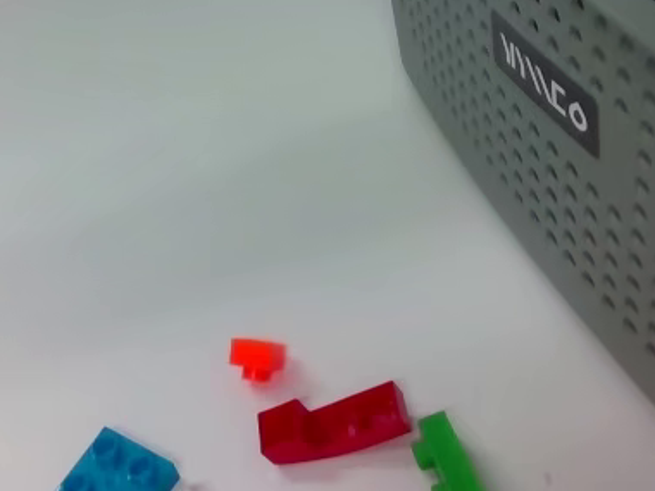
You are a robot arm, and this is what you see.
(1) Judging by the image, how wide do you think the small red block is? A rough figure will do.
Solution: Around 2 cm.
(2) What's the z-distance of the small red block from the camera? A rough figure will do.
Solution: Around 37 cm.
